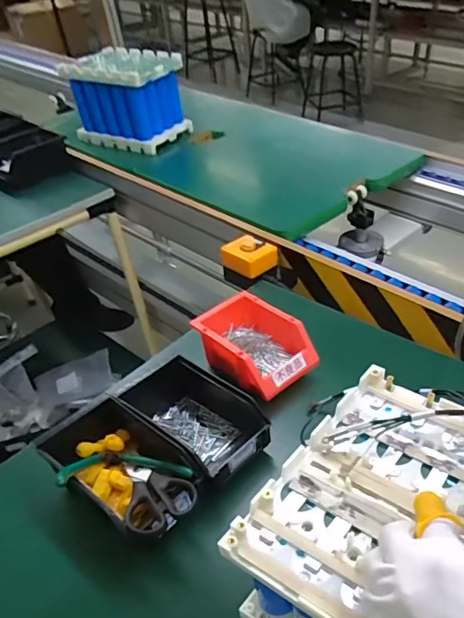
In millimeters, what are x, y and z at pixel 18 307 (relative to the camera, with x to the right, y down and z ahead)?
(-1075, 42, 2740)

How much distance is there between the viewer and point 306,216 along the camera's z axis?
5.350 ft

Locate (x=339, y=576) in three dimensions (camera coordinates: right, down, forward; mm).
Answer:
(77, 190, 302)

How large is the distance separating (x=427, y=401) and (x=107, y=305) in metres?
1.82

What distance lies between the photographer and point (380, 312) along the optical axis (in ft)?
2.84

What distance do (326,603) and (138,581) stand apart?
252 millimetres

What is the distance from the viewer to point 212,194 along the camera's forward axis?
162.6 centimetres

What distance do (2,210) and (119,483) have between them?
1156mm

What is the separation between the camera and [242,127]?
1650mm

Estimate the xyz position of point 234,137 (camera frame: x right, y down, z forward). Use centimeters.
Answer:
(2.7, -48.0, 165.0)

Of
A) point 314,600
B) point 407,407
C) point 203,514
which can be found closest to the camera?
point 314,600

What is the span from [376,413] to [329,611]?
200mm

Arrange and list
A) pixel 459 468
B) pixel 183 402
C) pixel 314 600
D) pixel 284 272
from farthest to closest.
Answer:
1. pixel 284 272
2. pixel 183 402
3. pixel 459 468
4. pixel 314 600

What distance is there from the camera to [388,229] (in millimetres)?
1441

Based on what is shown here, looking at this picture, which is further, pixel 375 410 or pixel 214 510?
pixel 214 510

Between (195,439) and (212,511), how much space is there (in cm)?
12.1

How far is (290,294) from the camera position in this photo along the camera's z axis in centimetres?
89.3

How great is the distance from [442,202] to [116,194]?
85.4cm

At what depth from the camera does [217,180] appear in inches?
64.09

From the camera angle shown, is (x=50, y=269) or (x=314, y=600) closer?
(x=314, y=600)

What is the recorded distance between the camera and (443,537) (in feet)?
0.82

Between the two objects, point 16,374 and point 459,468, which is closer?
point 459,468

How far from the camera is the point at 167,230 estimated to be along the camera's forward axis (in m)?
1.36
